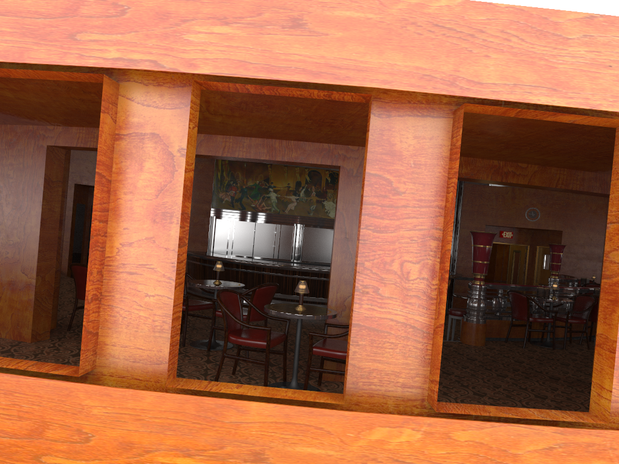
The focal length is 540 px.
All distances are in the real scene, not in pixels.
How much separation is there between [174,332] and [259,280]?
949cm

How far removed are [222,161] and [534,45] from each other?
40.4ft

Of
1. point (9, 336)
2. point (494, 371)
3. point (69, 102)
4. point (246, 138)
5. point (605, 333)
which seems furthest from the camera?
point (494, 371)

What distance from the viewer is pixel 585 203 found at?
47.4ft

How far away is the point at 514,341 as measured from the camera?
27.2ft

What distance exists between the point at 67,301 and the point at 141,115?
655cm

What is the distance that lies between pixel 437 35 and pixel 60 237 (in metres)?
5.29

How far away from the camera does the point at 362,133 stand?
14.6 feet

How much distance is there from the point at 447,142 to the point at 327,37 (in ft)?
2.51

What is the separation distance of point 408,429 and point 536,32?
1890 mm

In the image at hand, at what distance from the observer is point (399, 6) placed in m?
2.40

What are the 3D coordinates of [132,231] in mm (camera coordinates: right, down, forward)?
(-888, -39, 2683)

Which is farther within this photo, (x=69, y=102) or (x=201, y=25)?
(x=69, y=102)

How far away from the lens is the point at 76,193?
12.8 meters

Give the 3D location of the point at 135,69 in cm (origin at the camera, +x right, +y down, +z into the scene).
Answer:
(-87, -85, 268)

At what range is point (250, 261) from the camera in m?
11.9

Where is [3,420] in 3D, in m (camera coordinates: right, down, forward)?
(-1.45, 0.85, 2.53)

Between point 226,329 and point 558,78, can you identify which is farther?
point 226,329

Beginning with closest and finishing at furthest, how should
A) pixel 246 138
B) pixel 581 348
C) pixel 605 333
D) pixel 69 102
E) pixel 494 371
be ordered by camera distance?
pixel 605 333 < pixel 69 102 < pixel 246 138 < pixel 494 371 < pixel 581 348

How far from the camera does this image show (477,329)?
7604 mm

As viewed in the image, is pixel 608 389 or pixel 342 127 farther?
pixel 342 127

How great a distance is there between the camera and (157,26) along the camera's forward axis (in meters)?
2.44

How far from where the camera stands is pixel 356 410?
265cm
